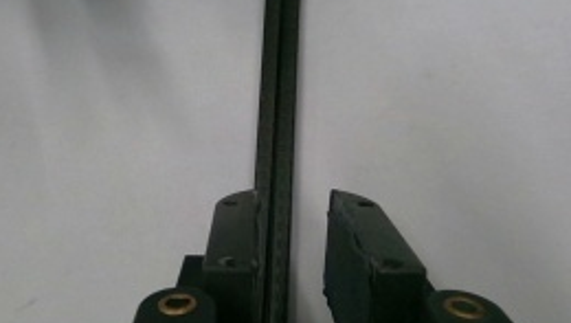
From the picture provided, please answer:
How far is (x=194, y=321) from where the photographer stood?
0.062 meters

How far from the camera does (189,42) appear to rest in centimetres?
17.2

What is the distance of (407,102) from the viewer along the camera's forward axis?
0.508ft

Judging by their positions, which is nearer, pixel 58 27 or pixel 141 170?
pixel 141 170

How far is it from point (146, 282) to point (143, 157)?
0.041m

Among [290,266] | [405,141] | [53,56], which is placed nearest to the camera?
[290,266]

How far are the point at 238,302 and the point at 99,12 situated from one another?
5.95 inches

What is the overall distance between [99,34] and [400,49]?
10.9 centimetres

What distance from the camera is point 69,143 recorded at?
155 mm

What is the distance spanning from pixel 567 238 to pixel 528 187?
0.054ft

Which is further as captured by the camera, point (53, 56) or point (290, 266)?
point (53, 56)

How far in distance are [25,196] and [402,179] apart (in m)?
0.118

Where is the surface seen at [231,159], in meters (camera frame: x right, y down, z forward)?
(-0.017, -0.001, 0.149)

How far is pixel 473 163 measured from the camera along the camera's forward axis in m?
0.144

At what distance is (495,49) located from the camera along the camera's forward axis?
0.532ft

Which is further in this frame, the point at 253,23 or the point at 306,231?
the point at 253,23

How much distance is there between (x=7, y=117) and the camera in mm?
162

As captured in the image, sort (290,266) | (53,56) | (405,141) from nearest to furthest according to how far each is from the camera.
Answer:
(290,266) → (405,141) → (53,56)

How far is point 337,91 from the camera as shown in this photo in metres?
0.159

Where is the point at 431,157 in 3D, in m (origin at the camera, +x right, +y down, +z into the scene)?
(0.043, -0.001, 0.146)

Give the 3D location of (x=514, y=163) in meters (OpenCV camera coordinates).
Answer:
(0.065, 0.001, 0.143)

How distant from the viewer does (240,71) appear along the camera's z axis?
0.165m

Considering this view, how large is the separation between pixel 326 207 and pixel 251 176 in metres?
0.025
